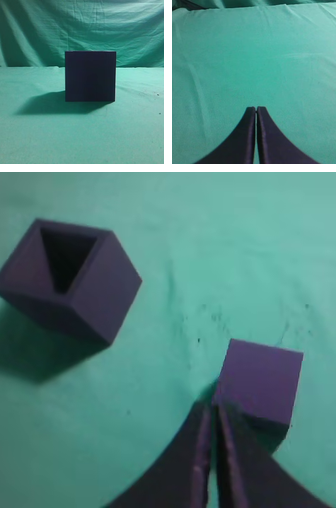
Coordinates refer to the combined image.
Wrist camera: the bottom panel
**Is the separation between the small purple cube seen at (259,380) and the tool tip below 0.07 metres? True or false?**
false

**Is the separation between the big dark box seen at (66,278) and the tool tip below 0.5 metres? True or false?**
true

